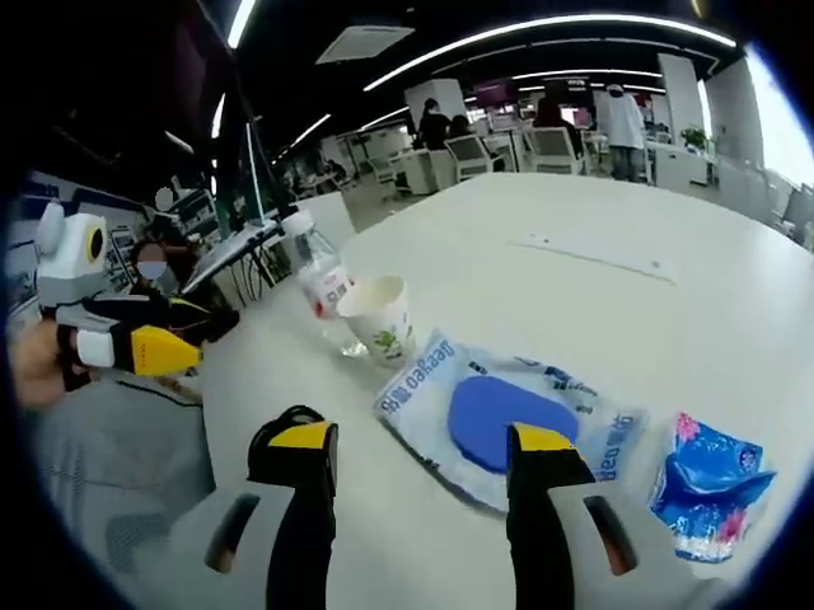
- the bottle z distance from camera: 10.1 in.
- required jaw opening for the paper cup: 2.3 in.
- viewer distance to the paper cup: 9.4 in.
- the paper cup long side: 3.4 in.
- est. distance the paper cup at pixel (x=386, y=314) to the bottle at pixel (x=323, y=278): 3.1 in.
